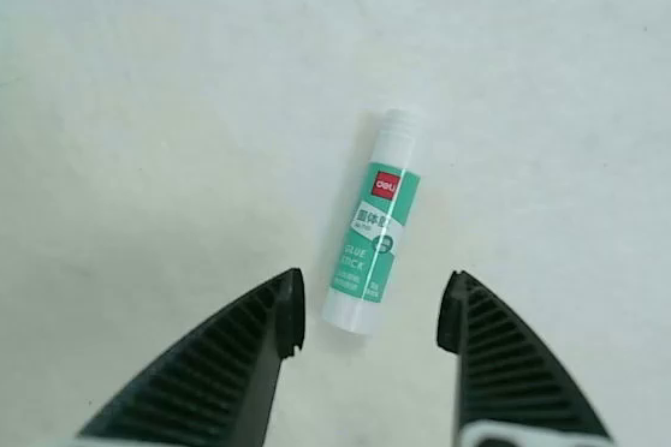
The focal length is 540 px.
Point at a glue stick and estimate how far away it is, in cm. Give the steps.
Pixel: (389, 188)
Endpoints: (345, 330), (410, 113)
Size in pixels = sqrt((410 - 345)**2 + (330 - 113)**2) = 227 px
Actual size ~ 8.7 cm
Depth = focal length * actual size / size in pixels = 540 * 8.7 / 227 = 20.7 cm
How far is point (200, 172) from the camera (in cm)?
21.7
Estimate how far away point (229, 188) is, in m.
0.217
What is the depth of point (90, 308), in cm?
21.5
